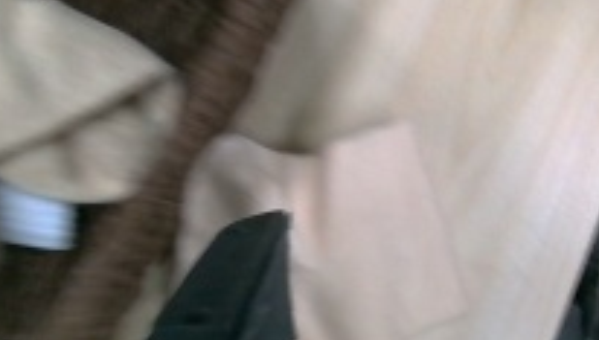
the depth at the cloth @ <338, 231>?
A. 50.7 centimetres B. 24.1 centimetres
B. 24.1 centimetres
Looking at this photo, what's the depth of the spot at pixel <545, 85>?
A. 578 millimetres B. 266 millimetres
B. 266 millimetres
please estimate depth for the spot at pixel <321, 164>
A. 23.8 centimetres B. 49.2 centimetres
A. 23.8 centimetres
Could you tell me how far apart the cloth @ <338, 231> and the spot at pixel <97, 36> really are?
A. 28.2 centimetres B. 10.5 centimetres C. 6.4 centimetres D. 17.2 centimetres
B. 10.5 centimetres
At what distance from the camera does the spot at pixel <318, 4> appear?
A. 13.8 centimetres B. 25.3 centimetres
B. 25.3 centimetres
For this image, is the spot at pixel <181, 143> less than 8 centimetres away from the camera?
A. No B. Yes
A. No
